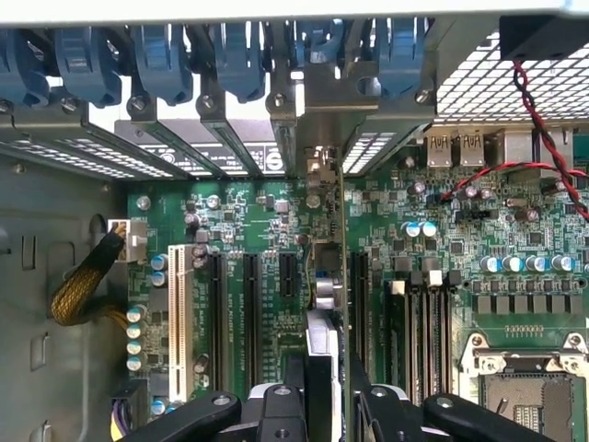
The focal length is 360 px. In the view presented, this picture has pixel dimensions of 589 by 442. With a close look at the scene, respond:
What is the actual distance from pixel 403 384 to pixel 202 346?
0.385ft

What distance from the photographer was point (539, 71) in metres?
0.119

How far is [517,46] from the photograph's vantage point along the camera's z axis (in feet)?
0.263

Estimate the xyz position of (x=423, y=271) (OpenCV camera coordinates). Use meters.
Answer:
(0.070, 0.025, 0.196)

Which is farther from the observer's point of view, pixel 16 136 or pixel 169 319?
pixel 169 319

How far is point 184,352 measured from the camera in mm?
200

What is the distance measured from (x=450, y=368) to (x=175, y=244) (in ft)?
0.574

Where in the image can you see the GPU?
(321,322)

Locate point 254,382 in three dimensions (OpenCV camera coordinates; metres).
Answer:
(-0.023, 0.091, 0.208)

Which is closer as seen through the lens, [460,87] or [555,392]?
[460,87]

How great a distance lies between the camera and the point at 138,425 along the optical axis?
0.644 ft

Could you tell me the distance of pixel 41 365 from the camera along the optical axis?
0.154m

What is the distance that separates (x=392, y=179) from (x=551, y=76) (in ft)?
0.317

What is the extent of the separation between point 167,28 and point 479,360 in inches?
8.60

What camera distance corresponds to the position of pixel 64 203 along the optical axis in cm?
17.2

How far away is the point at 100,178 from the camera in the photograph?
0.196 meters

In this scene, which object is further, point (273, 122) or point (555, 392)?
point (555, 392)

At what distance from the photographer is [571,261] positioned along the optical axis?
0.203 metres
